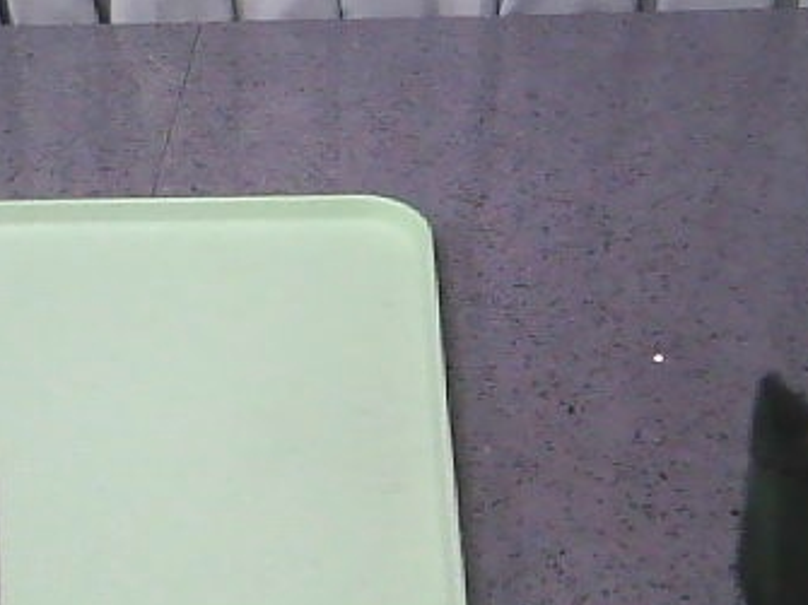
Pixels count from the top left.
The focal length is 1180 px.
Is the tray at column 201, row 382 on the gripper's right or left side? left
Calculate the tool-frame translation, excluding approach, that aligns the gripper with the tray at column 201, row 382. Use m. left 0.059 meters, down 0.170 meters
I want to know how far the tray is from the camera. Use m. 0.472 meters
